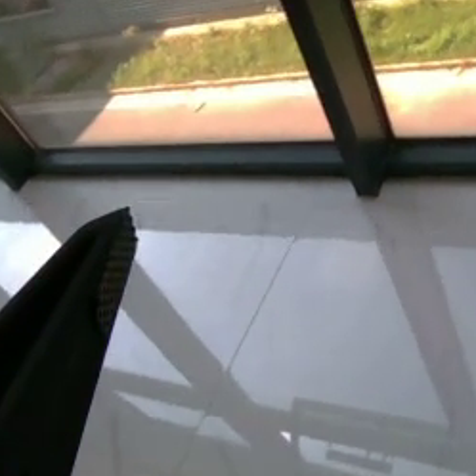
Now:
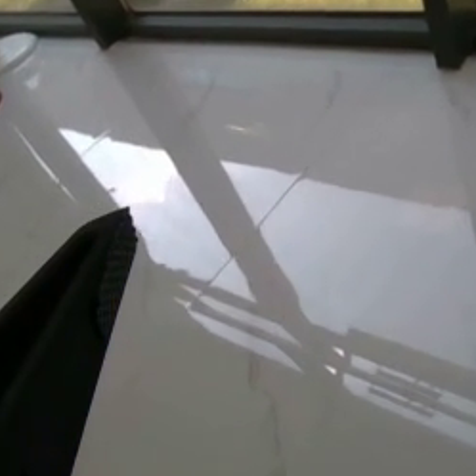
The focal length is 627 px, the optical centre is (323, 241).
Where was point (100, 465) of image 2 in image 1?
out of view
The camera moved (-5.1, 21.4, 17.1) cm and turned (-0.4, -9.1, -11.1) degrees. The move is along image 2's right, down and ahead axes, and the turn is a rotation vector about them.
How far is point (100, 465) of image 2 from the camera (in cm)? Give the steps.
In image 1: out of view, so can't triangulate
Estimated depth ≈ 143.5 cm
